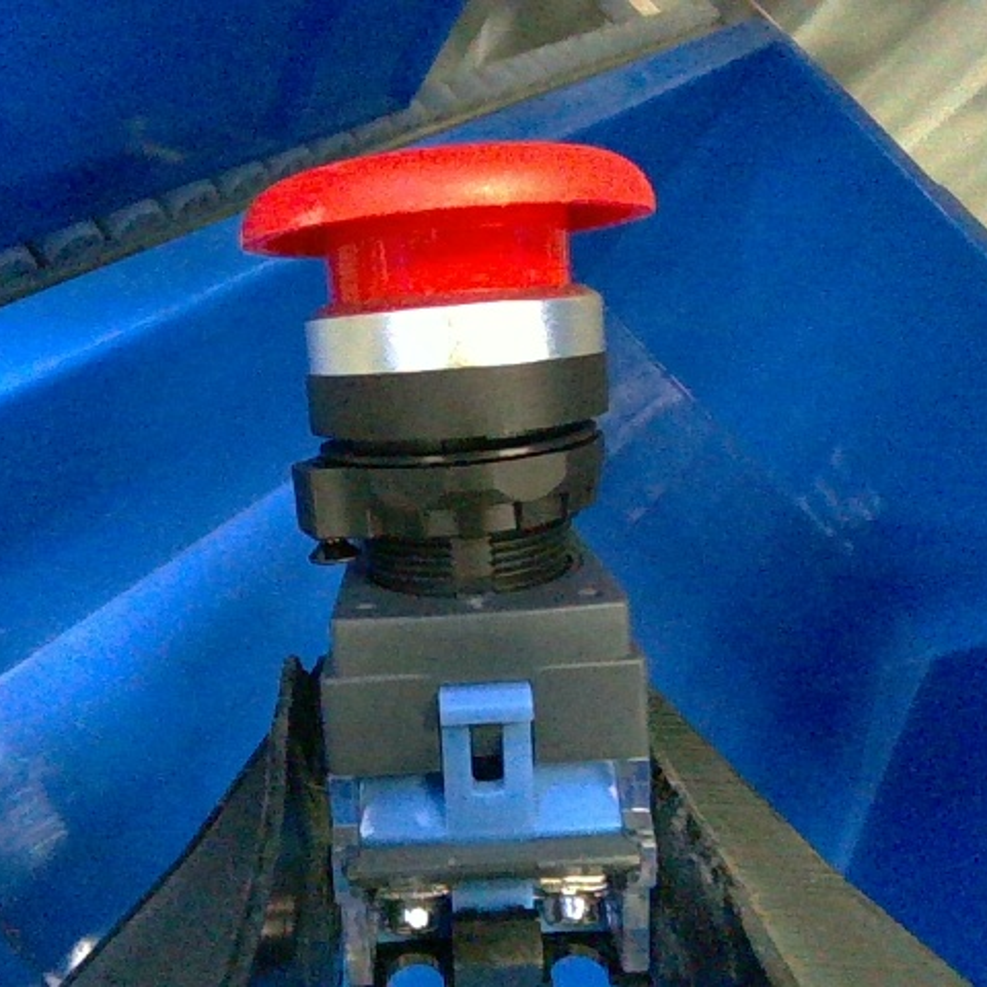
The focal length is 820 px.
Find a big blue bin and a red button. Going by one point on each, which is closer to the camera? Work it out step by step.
Big blue bin: at (770, 533), depth ≈ 47.2 cm
Red button: at (463, 221), depth ≈ 7.0 cm
Depths: 7.0 < 47.2
Closer: red button
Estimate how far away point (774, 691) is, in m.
0.420
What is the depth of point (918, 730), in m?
0.426
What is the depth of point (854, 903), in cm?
6.3
